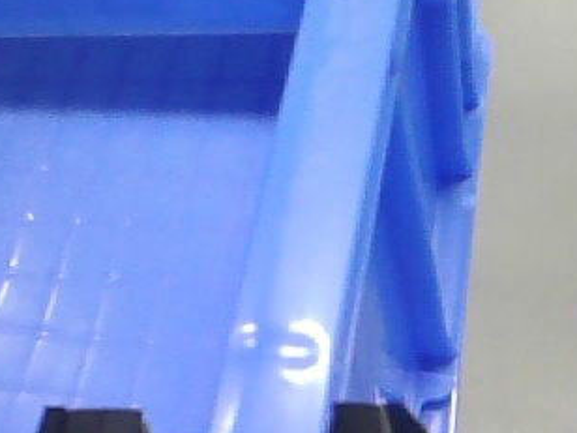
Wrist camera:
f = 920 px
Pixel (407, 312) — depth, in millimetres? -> 312 millimetres.
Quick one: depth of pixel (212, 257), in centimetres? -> 31.8 centimetres.
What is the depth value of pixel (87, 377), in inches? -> 11.9 inches.
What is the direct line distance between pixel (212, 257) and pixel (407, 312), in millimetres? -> 68 millimetres.
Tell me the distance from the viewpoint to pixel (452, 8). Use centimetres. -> 25.1 centimetres.
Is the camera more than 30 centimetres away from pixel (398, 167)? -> No.
